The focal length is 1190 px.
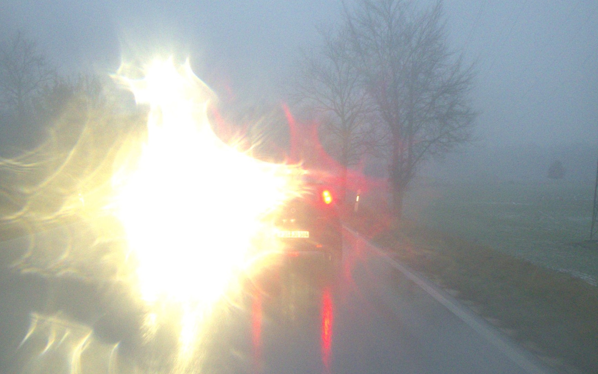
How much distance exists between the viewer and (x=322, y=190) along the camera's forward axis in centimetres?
1891

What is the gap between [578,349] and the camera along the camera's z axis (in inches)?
403

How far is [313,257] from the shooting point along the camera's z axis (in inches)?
737

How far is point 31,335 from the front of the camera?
35.1ft

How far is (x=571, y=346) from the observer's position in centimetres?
1030

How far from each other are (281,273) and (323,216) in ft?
3.69

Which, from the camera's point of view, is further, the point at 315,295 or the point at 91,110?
the point at 91,110

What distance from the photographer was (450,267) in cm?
1920

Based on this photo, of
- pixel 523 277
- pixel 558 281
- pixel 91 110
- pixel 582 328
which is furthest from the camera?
pixel 91 110

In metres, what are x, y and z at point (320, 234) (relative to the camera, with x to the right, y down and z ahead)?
(0.34, 0.74, 18.72)

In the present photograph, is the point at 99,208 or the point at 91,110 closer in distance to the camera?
the point at 99,208

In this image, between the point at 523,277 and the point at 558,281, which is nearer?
the point at 558,281

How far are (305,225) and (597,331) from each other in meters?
8.33

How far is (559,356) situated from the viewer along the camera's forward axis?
10139 mm

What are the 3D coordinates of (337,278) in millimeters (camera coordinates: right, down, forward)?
(612, 1431, 18696)

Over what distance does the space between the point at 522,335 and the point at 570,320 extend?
0.87 metres

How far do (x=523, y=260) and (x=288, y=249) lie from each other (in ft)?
13.2

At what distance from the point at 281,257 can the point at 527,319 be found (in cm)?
703

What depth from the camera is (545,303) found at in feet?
45.9

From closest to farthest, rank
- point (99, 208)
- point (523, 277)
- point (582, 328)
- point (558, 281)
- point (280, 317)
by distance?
point (582, 328)
point (558, 281)
point (523, 277)
point (280, 317)
point (99, 208)

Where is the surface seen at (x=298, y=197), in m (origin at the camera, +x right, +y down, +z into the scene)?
(-0.01, 0.17, 18.79)

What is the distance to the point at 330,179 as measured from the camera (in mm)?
18924

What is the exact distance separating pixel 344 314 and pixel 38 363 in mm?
9744
